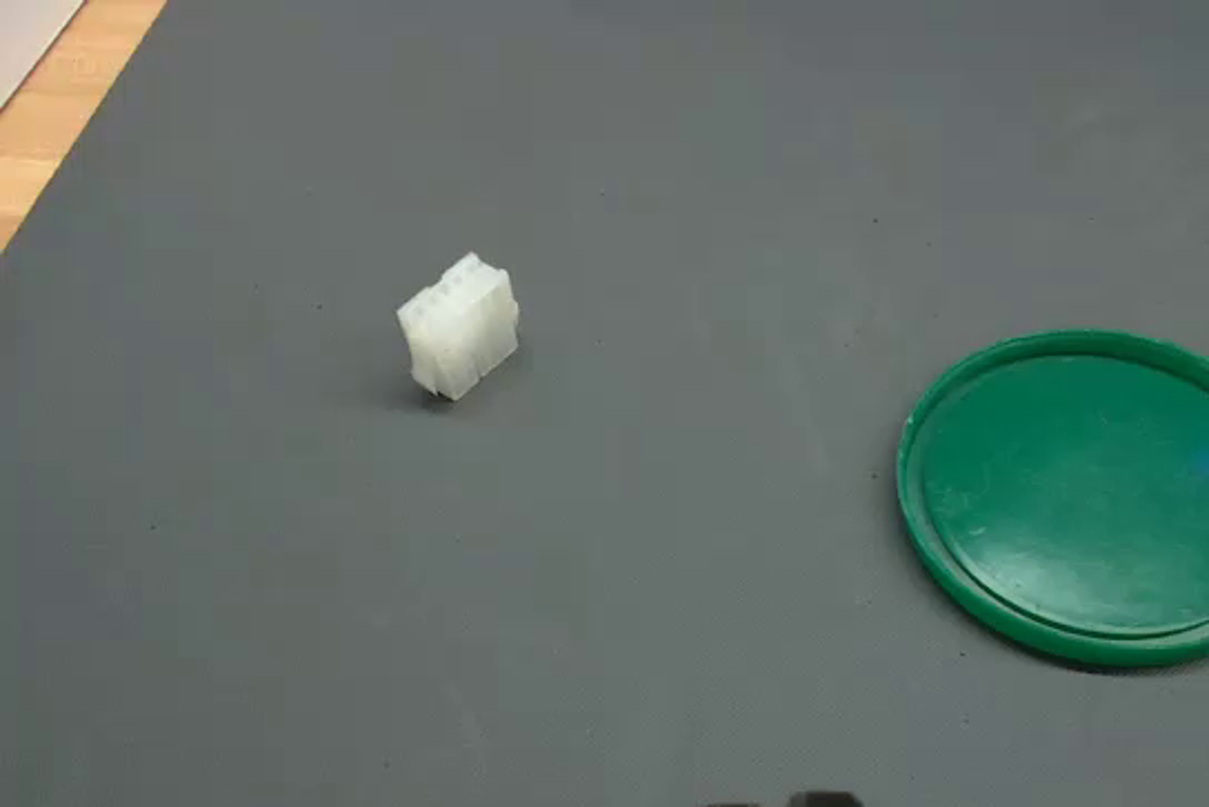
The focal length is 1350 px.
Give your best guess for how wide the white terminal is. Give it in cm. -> 3.0 cm
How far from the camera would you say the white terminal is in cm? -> 31.6 cm
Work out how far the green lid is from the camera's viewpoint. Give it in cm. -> 29.1 cm
